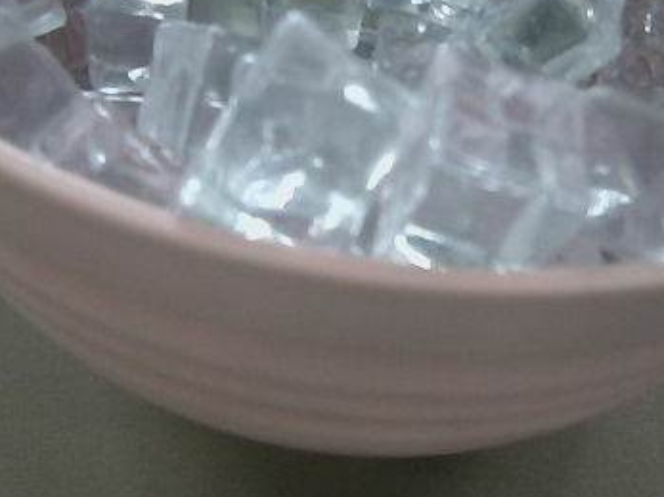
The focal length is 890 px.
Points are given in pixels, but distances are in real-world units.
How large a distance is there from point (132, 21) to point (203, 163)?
62 millimetres

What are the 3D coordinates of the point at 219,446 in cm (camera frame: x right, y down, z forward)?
(-2.6, 4.6, 21.4)

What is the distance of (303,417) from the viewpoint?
12.9 cm

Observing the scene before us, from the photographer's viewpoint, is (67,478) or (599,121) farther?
(67,478)

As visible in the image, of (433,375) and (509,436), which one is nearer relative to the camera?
(433,375)

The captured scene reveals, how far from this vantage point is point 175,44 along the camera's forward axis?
0.547 feet

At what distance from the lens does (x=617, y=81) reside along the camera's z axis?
196 mm

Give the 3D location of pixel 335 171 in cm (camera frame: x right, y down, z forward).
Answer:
(0.1, -1.2, 14.1)

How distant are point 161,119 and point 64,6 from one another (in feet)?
0.15

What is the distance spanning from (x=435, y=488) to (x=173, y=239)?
13.2cm

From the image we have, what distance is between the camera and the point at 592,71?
0.19 meters

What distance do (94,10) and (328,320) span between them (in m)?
0.11

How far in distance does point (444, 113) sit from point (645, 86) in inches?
2.97

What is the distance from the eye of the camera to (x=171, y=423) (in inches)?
8.49

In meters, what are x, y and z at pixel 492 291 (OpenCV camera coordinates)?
(0.018, 0.005, 0.099)

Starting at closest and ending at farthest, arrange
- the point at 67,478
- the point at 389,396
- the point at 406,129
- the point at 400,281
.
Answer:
the point at 400,281 < the point at 389,396 < the point at 406,129 < the point at 67,478

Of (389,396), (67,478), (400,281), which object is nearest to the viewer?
(400,281)

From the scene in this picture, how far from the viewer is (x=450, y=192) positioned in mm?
134

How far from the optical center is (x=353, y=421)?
12.8 cm

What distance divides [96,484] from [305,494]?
0.151 ft

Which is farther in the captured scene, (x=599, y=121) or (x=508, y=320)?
(x=599, y=121)

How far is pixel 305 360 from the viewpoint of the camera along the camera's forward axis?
114 millimetres

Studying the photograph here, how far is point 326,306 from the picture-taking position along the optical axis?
0.10 m
